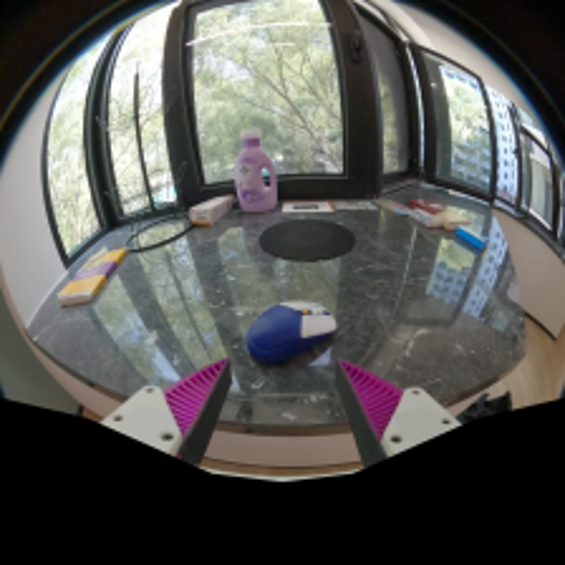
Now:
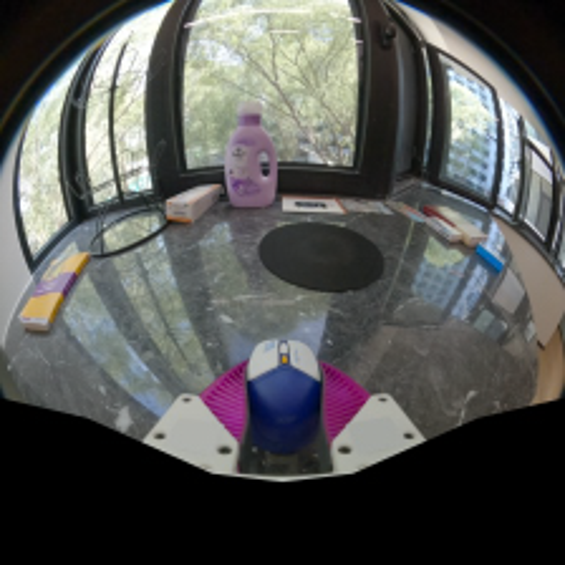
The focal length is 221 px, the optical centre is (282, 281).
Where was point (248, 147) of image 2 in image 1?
[251, 165]
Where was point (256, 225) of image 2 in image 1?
[259, 224]
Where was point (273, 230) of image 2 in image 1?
[272, 226]
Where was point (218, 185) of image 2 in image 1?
[231, 195]
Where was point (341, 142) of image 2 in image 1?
[331, 153]
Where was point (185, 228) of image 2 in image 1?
[205, 229]
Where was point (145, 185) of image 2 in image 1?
[170, 197]
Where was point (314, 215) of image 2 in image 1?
[306, 214]
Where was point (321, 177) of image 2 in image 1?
[315, 184]
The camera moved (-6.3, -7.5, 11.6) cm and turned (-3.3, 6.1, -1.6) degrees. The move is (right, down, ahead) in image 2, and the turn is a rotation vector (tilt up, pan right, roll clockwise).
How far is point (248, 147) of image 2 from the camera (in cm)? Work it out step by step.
Match in image 1: (251, 165)
Lens distortion: too large to triangulate
Estimated depth ≈ 43.5 cm
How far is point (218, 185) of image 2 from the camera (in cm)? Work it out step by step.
Match in image 1: (231, 195)
Lens distortion: too large to triangulate
Estimated depth ≈ 56.1 cm
